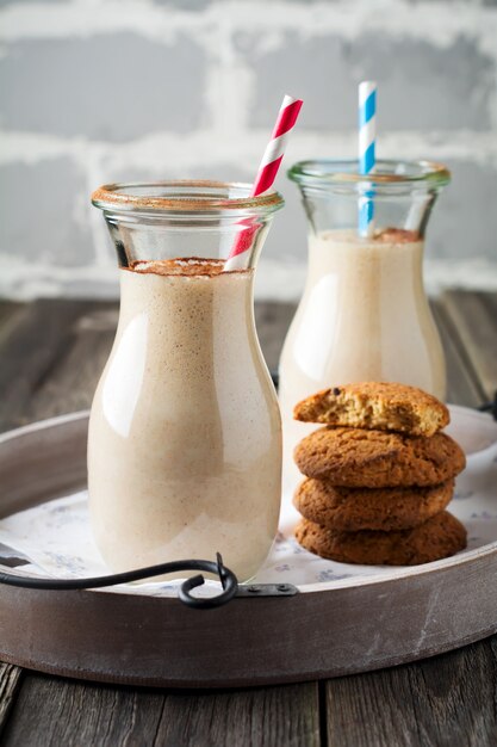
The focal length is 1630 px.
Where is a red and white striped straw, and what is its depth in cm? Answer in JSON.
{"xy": [267, 172], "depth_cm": 57.3}
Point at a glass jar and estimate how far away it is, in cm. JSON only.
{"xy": [185, 382], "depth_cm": 57.3}
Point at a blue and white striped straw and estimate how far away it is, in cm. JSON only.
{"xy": [367, 150], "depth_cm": 66.5}
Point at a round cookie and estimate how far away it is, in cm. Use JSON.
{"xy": [386, 543], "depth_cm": 61.1}
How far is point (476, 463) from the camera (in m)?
0.709
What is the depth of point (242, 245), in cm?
57.1
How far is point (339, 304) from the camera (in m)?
0.676
